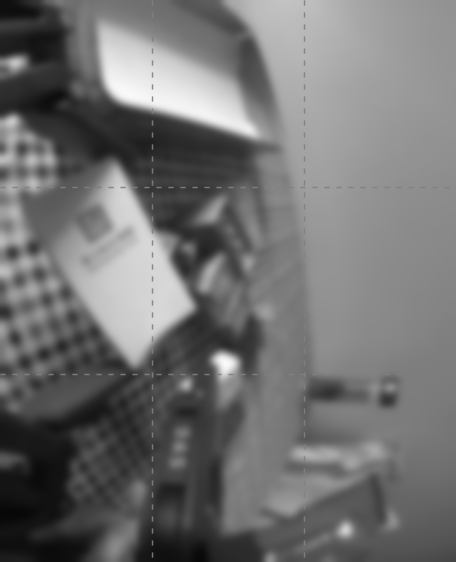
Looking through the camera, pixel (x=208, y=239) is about two hundred two millimetres away.
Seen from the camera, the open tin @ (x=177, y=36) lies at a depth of one hundred ninety-two millimetres.
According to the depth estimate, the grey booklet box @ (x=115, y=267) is ninety-five millimetres from the camera.
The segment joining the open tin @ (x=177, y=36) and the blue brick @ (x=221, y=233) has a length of two hundred twenty-two millimetres.
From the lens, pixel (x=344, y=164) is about four hundred forty-one millimetres away.
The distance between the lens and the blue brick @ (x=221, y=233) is one hundred ninety-seven millimetres.
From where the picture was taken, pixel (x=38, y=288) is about one hundred seventeen millimetres away.
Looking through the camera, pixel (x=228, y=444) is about two hundred fifty-four millimetres away.
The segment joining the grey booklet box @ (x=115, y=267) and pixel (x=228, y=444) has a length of two hundred forty-five millimetres.
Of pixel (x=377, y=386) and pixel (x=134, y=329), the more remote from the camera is pixel (x=377, y=386).
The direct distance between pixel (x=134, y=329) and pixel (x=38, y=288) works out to sixty-five millimetres.
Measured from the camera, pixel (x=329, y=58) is three hundred sixty-six millimetres away.
